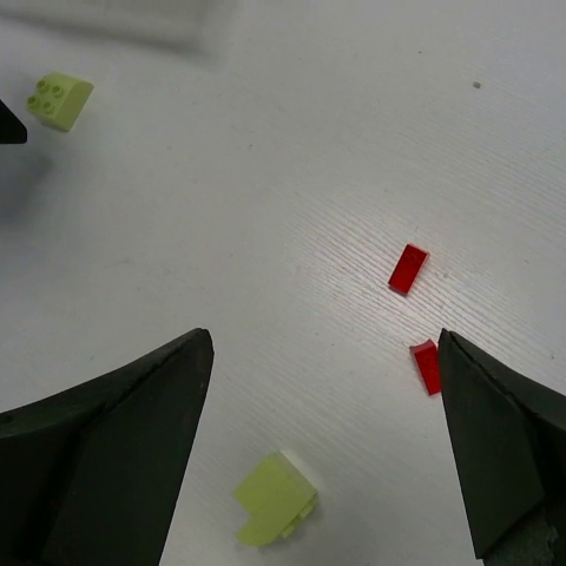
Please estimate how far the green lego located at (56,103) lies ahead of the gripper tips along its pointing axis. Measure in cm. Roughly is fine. 28cm
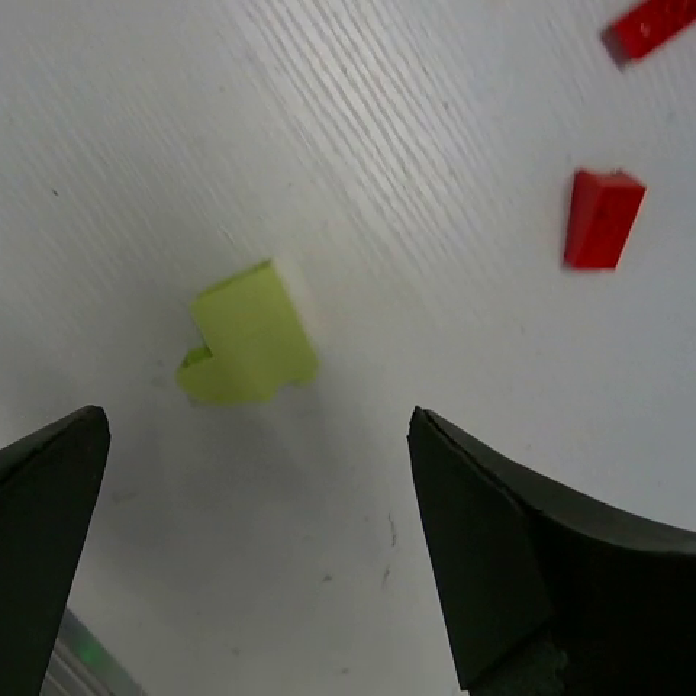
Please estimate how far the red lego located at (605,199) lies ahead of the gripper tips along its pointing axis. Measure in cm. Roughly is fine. 9cm
